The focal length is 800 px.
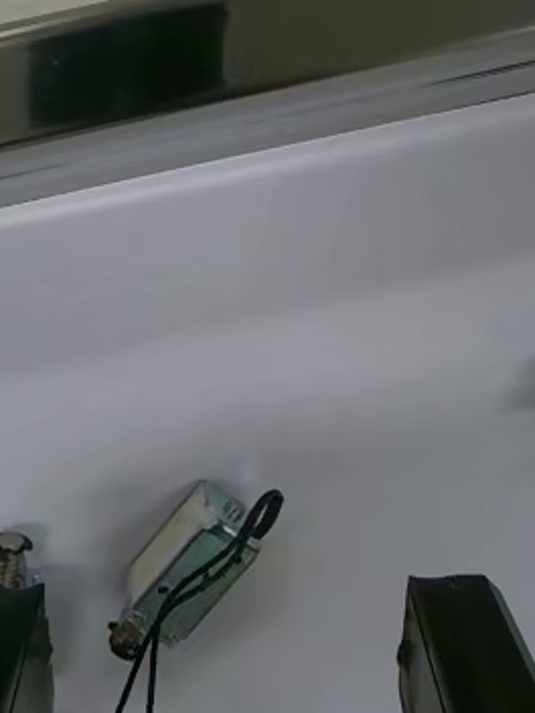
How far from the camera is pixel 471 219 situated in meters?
0.12

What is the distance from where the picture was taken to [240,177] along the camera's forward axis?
0.11m

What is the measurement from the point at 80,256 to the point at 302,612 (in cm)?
7.2

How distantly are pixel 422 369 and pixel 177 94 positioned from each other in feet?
0.22

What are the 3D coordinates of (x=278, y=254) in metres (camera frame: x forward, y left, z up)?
(0.116, -0.002, 0.015)

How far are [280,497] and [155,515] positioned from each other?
20 mm

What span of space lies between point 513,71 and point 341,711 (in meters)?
0.11

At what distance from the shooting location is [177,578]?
12.5 cm

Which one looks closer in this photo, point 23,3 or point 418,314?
point 23,3

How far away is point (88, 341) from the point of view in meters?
0.12

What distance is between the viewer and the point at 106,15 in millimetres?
74

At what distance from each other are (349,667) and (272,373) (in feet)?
0.19

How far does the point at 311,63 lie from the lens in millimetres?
79

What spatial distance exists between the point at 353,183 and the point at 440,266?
0.02 metres

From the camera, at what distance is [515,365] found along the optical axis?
13.1 centimetres

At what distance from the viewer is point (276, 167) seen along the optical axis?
11.1 centimetres

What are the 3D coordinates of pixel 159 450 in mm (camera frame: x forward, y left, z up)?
(125, 17, -14)

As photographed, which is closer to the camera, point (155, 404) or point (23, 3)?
point (23, 3)

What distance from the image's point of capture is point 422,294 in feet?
0.40

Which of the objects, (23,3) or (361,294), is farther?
(361,294)

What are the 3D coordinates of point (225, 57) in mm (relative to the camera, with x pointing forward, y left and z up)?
(77, 4, 30)
